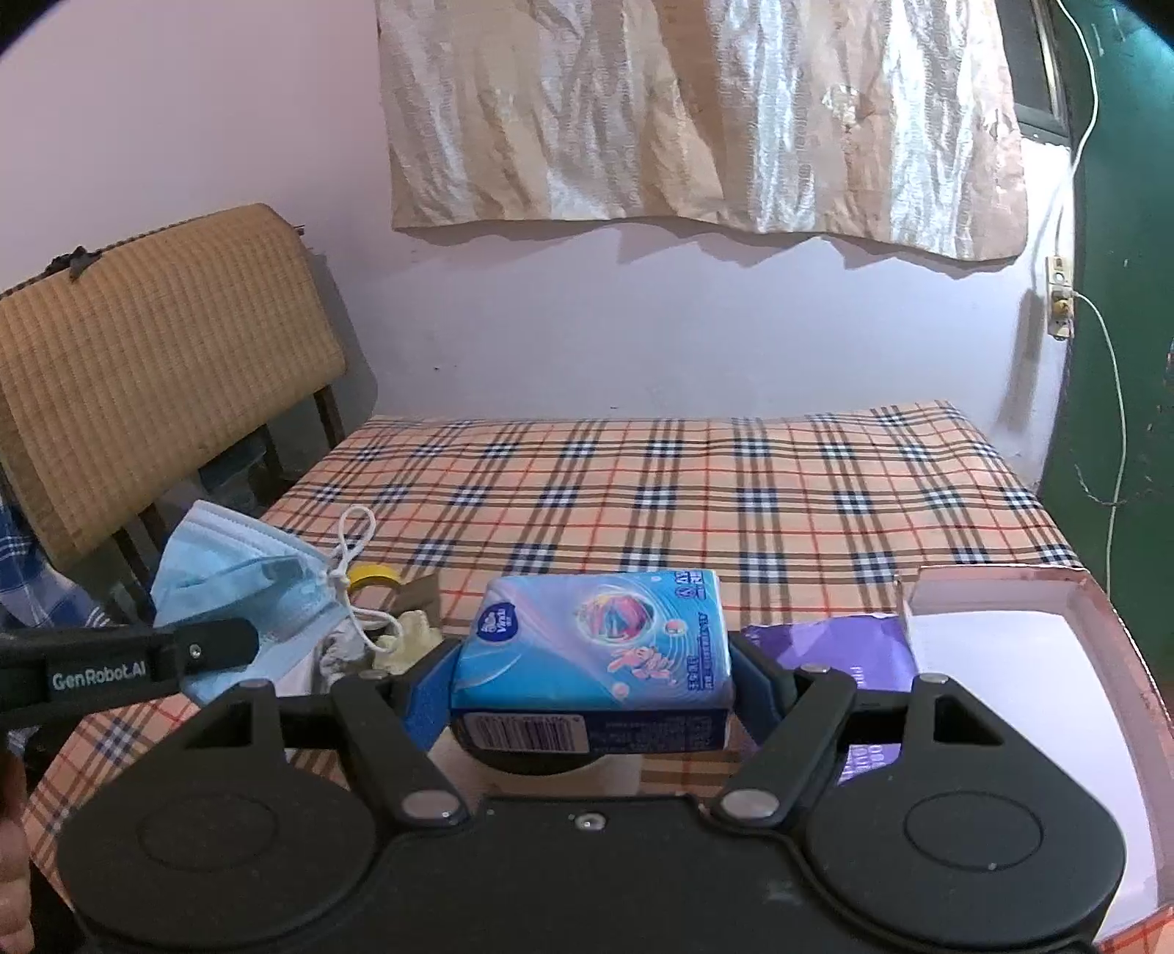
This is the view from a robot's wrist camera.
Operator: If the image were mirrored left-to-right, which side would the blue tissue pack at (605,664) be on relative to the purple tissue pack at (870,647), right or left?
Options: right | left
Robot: right
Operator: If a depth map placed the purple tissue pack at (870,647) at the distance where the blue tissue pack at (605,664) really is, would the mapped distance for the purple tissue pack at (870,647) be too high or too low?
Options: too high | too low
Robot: too low
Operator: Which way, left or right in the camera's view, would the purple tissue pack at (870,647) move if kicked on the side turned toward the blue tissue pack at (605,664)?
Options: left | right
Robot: right
